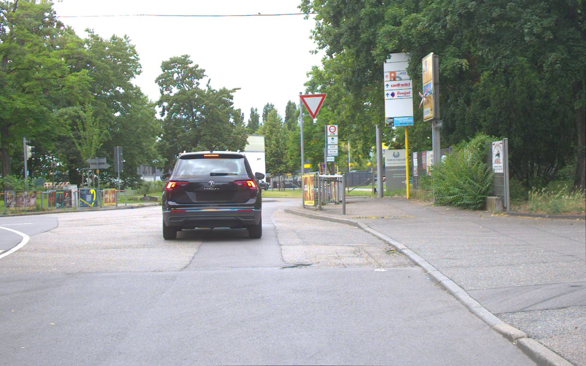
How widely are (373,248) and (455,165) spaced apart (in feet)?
32.2

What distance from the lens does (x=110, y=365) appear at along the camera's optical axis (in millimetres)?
7905

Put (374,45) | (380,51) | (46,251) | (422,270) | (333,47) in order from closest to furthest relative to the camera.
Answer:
(422,270) → (46,251) → (380,51) → (374,45) → (333,47)

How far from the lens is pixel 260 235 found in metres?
18.7

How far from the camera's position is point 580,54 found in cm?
2231

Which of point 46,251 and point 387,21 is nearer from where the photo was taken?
point 46,251

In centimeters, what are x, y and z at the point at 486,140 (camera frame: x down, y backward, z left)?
(-93, -2502, -468)

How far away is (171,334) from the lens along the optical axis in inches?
362

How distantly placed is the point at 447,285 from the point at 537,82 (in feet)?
54.3

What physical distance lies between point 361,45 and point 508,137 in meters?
14.7

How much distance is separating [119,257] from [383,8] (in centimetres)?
2075

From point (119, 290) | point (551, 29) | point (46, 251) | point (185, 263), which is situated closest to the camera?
point (119, 290)

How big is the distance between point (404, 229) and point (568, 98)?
27.2 feet

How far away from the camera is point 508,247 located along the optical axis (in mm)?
15726

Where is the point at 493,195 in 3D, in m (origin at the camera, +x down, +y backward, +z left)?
(0.37, -23.91, -4.62)

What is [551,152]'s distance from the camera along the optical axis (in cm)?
2856

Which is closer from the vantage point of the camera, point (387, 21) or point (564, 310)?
point (564, 310)

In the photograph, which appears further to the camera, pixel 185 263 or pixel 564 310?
pixel 185 263

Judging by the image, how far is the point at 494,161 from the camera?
24.9 metres

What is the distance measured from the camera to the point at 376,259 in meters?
15.0

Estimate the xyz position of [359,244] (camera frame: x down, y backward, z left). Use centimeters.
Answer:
(111, -1774, -117)

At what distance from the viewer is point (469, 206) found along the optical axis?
25.5m

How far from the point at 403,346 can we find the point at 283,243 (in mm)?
9789
